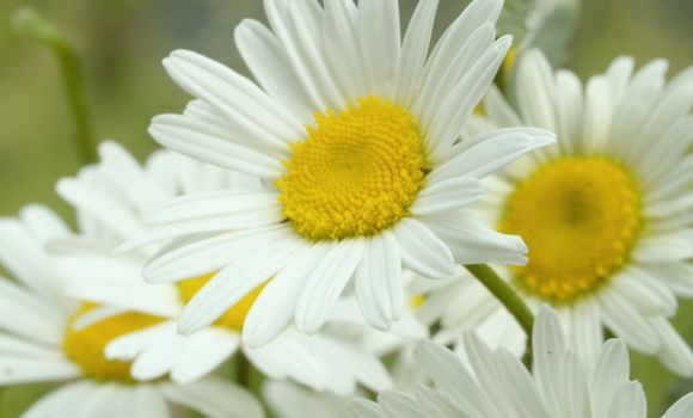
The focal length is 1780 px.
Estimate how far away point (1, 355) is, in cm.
21.3
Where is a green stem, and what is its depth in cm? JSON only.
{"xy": [68, 75], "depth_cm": 21.7}
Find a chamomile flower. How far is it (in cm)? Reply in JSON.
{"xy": [170, 299], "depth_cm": 21.6}
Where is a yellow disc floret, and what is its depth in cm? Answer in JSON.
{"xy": [354, 171], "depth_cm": 18.5}
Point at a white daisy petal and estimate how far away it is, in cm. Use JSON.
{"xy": [209, 253], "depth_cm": 17.4}
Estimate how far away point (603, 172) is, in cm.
21.0
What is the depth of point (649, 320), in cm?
18.9
